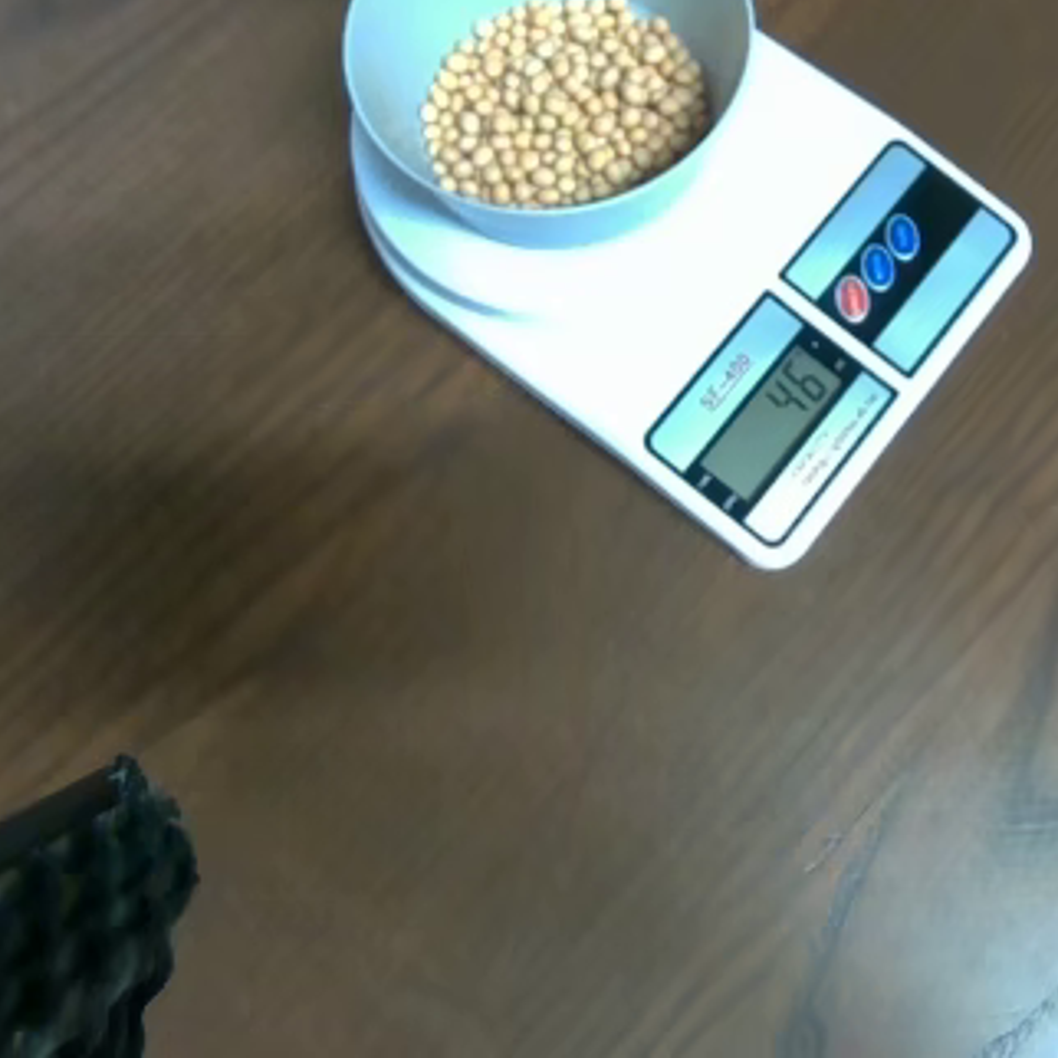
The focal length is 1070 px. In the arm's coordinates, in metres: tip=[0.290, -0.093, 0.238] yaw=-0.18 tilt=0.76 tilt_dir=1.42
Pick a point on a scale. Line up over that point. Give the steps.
Scale: pixel (740, 336)
Where the gripper would land: (696, 819)
Gap right in the picture ≈ 0.014 m
Gap up in the picture ≈ 0.150 m
Picture right, in the arm's axes = (cos(yaw), sin(yaw)) = (cos(-0.18), sin(-0.18)) = (0.984, -0.179)
Picture up, in the arm's axes = (-sin(yaw), cos(yaw)) = (0.179, 0.984)
Move = gap right * picture right + gap up * picture up = 0.014 * (0.984, -0.179) + 0.150 * (0.179, 0.984) = (0.041, 0.145) m
Target = tip + move = (0.290, -0.093) + (0.041, 0.145) = (0.331, 0.052) m
Length of the move = sqrt(0.041^2 + 0.145^2) = 0.151 m
Lined up to begin with (within 0.02 m)? 0.151 >= 0.02, so no
